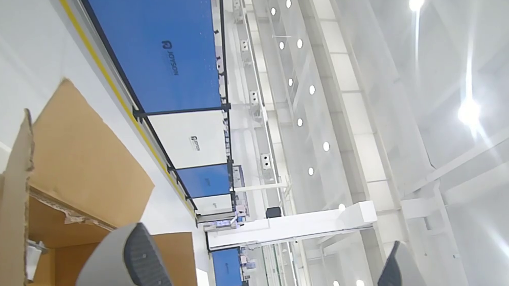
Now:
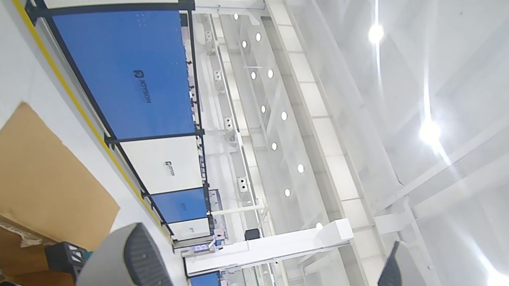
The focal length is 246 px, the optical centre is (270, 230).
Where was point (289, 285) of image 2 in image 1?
[307, 265]
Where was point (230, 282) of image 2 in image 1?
[249, 258]
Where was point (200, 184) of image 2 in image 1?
[224, 160]
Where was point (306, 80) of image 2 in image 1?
[338, 51]
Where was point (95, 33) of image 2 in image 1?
[124, 2]
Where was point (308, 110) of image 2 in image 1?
[338, 83]
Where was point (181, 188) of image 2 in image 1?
[206, 164]
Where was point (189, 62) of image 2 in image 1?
[216, 31]
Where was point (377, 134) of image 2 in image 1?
[412, 112]
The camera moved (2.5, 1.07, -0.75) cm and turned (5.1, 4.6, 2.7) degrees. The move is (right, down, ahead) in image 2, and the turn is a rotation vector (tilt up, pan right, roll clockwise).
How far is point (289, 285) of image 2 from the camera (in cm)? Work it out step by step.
In image 1: (307, 265)
Lens distortion: small
Corrected for the turn = (307, 265) rotated by (-5.1, -4.6, -2.7) degrees = (290, 286)
Shift in x = 290 − 289 = 1 px, too small to triangulate
Depth ≈ 762.8 cm
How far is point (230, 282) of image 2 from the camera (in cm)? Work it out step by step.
In image 1: (249, 258)
Lens distortion: small
Corrected for the turn = (249, 258) rotated by (-5.1, -4.6, -2.7) degrees = (230, 282)
Shift in x = 230 − 230 = 0 px, too small to triangulate
Depth ≈ 758.8 cm
